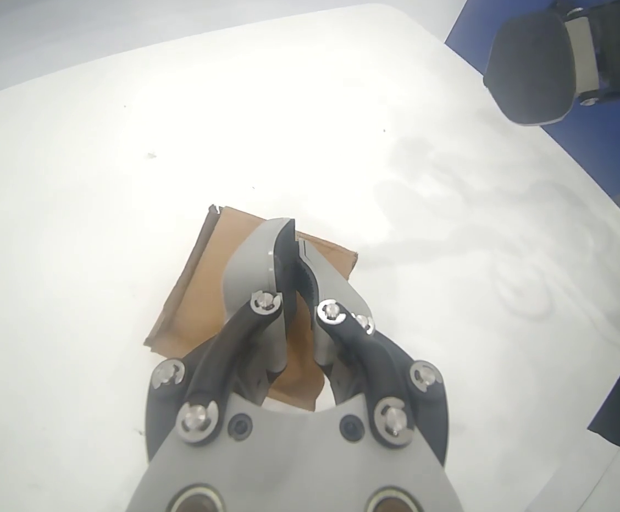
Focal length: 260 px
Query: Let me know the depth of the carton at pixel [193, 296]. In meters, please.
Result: 0.13 m.
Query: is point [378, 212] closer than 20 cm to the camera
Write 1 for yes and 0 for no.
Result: 0
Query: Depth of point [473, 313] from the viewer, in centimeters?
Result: 23 cm.
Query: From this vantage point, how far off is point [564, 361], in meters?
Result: 0.23 m.
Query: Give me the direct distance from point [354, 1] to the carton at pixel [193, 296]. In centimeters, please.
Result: 250 cm.
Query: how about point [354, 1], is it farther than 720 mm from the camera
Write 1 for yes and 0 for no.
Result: 1
